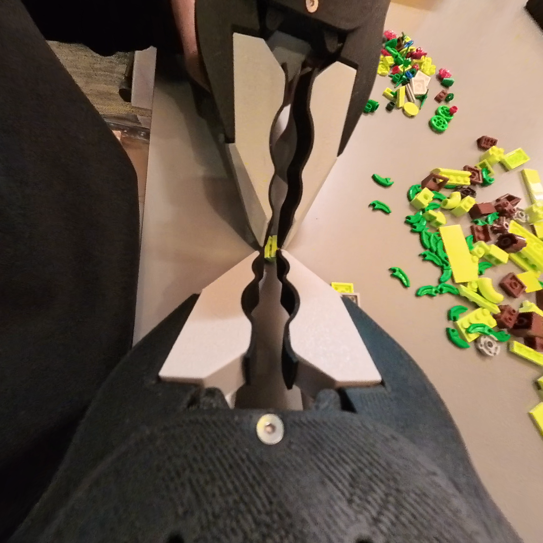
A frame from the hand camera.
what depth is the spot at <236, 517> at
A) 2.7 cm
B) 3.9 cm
B)
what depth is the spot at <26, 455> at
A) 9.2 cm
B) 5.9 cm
A)
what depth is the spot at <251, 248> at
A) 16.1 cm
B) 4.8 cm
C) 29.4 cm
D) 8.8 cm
A)
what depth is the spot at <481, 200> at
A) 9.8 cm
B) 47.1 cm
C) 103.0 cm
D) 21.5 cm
D)
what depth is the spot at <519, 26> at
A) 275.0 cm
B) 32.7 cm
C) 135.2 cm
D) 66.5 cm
B)
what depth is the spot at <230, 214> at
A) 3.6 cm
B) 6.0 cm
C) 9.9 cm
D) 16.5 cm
D)
